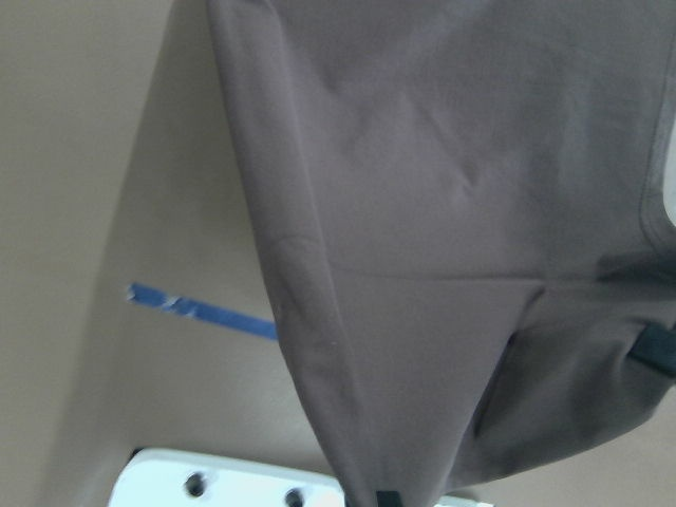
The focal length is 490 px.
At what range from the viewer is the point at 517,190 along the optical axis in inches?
12.12

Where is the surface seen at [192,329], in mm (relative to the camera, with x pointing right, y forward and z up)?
(-81, 274, -40)

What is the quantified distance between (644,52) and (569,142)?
0.331ft

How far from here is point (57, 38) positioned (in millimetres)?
234

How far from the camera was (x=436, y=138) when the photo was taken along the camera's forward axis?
285 mm

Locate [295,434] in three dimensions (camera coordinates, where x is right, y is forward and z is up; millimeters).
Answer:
(-27, 302, -109)

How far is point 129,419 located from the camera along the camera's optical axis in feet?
0.88

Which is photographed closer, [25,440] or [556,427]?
[25,440]

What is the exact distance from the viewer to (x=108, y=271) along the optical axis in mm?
256

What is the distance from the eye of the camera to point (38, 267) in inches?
9.59

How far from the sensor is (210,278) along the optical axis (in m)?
0.27

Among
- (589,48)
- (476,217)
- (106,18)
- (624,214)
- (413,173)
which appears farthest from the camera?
(624,214)

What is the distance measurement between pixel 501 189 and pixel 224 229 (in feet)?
0.55

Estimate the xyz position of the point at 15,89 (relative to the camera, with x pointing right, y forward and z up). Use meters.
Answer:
(-0.153, 0.231, 0.079)

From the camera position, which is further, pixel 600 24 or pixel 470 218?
pixel 600 24

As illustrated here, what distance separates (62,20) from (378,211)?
186 millimetres

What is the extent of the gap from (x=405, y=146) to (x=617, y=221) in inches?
7.01

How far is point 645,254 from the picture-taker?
35.6 centimetres

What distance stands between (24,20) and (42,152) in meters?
0.06

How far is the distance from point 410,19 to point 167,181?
0.16 metres

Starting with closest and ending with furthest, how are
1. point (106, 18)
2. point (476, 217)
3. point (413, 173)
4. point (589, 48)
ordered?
point (106, 18) → point (413, 173) → point (476, 217) → point (589, 48)

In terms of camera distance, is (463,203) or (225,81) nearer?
(225,81)

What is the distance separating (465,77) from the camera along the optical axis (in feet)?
0.96
